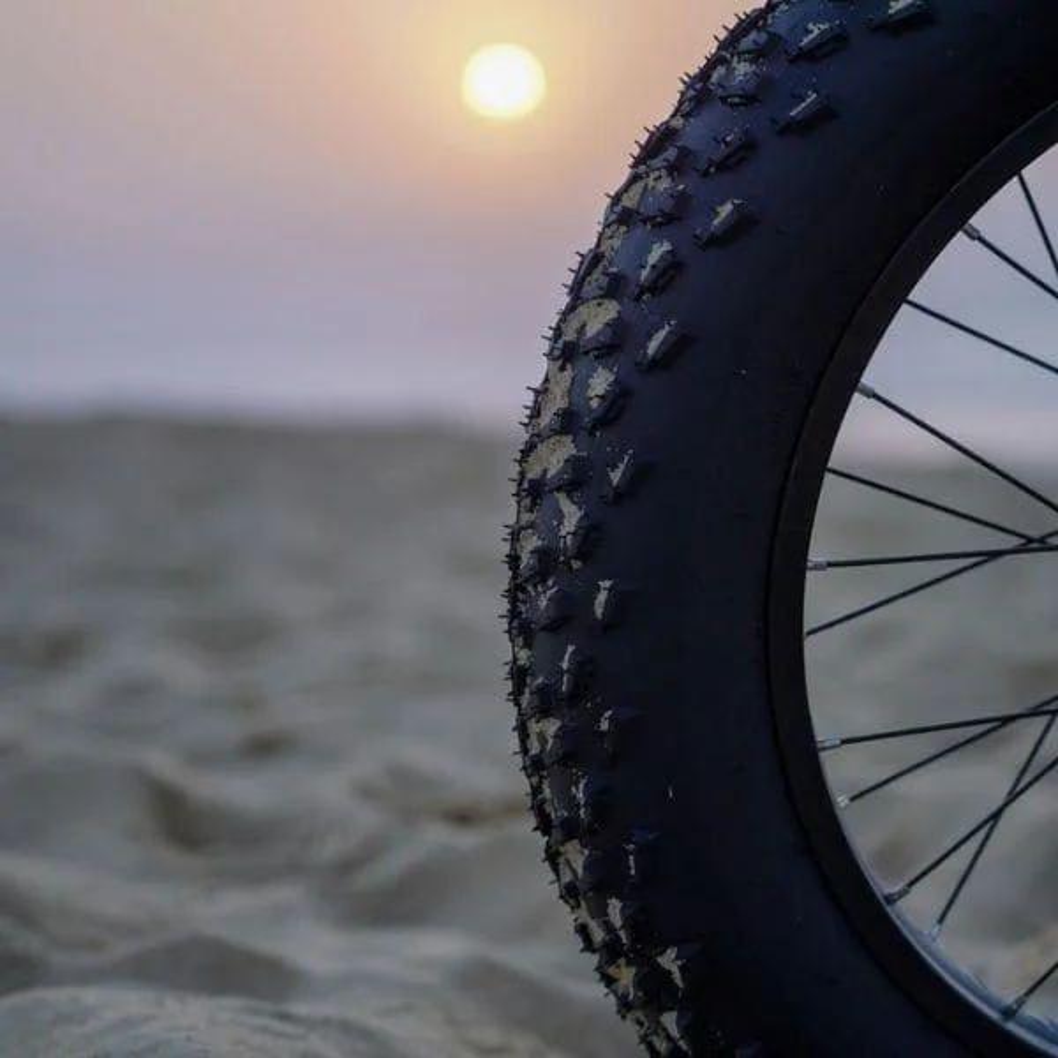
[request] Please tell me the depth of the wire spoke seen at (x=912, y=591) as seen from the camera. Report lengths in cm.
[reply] 99.4 centimeters
